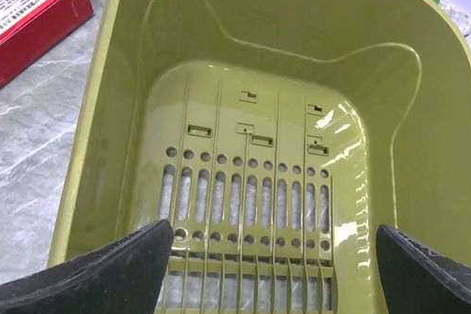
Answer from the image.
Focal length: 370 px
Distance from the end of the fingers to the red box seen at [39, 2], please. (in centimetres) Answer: 32.3
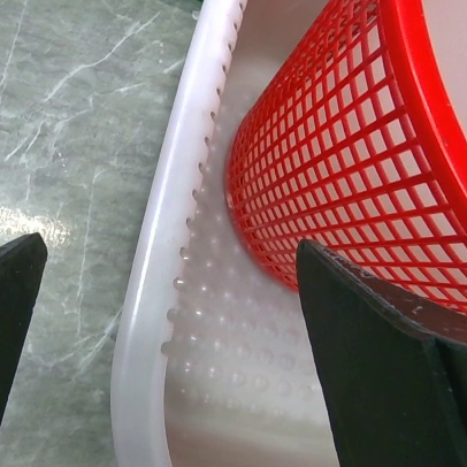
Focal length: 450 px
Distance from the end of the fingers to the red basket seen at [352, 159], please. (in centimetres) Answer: 8.7
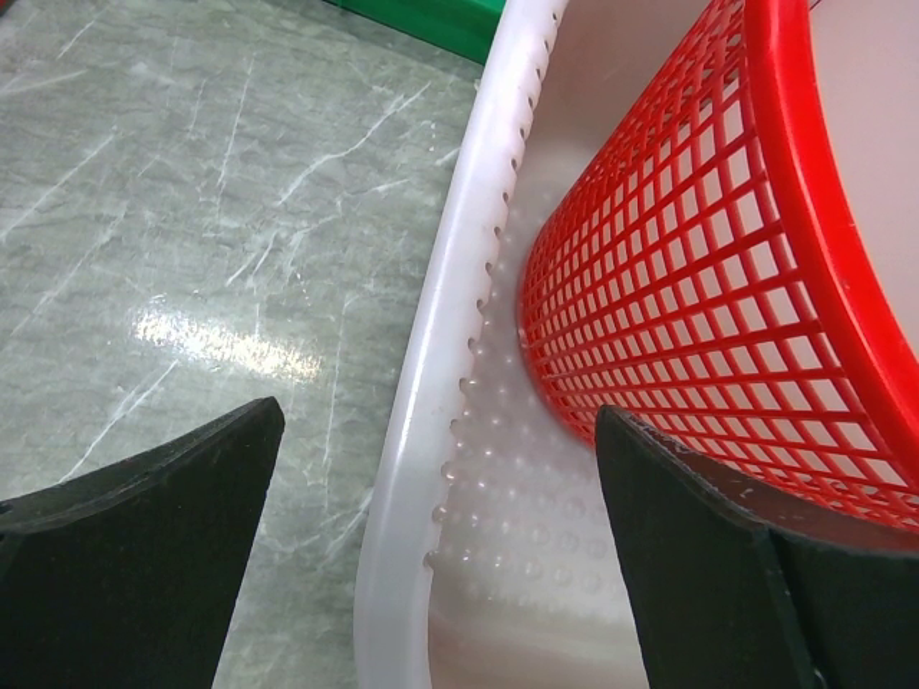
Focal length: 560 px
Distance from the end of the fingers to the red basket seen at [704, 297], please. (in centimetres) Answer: 7.9
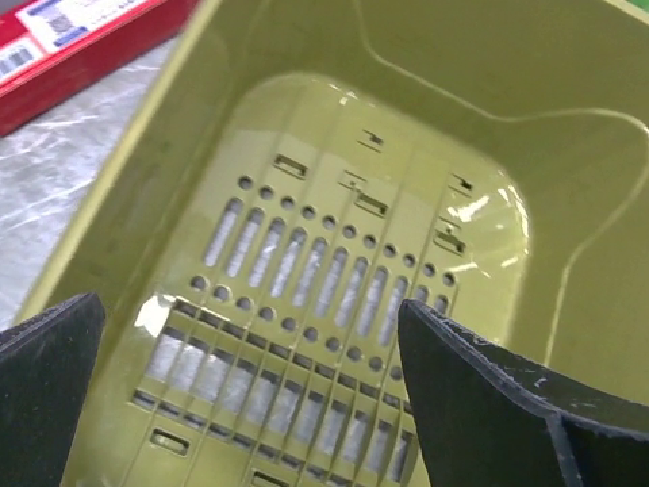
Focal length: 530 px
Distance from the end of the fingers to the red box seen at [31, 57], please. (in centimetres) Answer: 26.8
